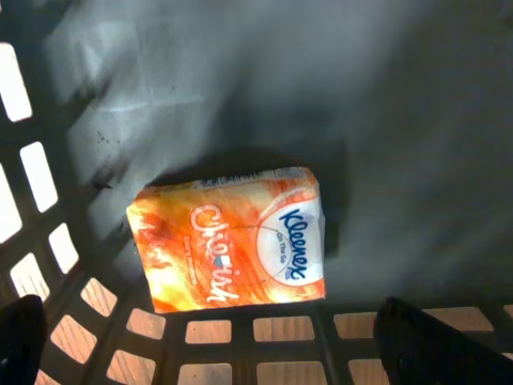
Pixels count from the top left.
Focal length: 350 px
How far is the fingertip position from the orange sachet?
4.4 cm
